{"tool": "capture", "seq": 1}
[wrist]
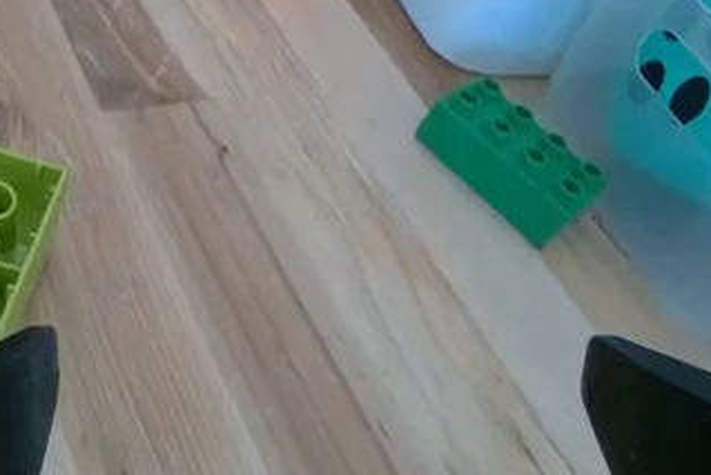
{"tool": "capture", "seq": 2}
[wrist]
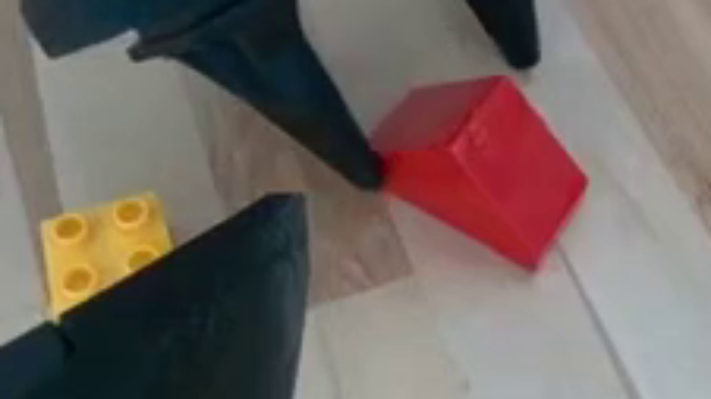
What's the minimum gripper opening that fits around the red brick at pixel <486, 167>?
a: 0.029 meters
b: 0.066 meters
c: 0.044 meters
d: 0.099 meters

c

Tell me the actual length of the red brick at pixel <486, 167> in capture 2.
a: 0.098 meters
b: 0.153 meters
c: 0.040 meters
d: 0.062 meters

d

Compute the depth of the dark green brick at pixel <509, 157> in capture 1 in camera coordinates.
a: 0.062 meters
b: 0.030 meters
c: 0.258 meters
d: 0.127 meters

c

